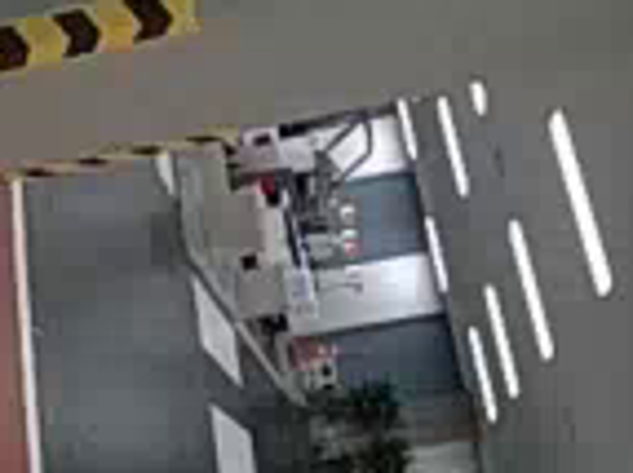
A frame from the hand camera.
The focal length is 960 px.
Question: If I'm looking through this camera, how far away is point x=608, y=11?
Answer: 2.75 m

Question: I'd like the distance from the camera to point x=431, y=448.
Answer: 15.07 m

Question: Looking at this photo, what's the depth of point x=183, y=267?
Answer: 6.62 m

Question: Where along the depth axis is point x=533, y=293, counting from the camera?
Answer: 8.74 m

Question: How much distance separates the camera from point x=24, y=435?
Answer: 2.97 m

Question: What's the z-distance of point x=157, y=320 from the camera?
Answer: 5.37 m

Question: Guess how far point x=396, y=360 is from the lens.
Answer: 15.31 m

